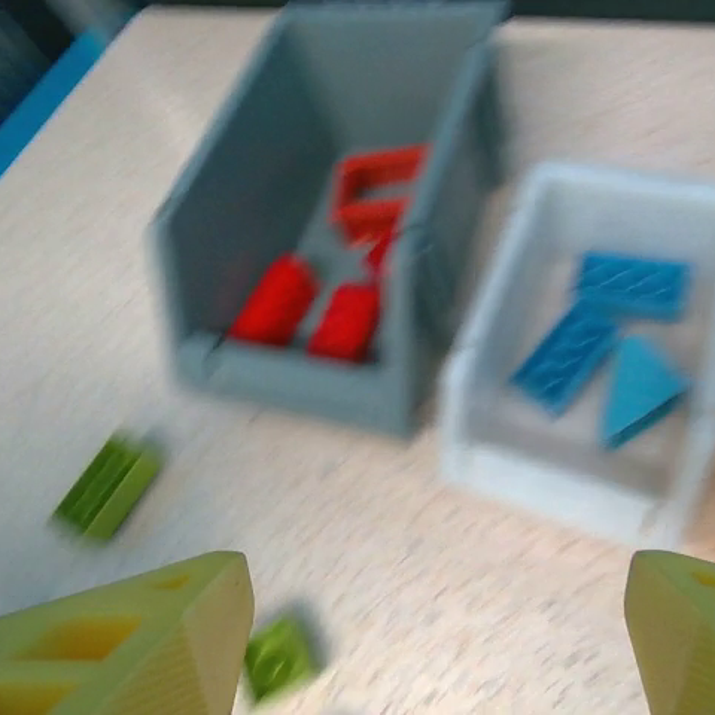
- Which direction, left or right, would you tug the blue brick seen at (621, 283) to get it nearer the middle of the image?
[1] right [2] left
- 2
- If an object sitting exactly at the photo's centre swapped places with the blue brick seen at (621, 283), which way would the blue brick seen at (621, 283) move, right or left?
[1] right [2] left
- 2
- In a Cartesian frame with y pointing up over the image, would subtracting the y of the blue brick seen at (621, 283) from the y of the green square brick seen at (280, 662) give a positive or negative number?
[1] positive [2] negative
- 2
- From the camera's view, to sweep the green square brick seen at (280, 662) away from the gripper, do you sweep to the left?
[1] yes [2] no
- 1
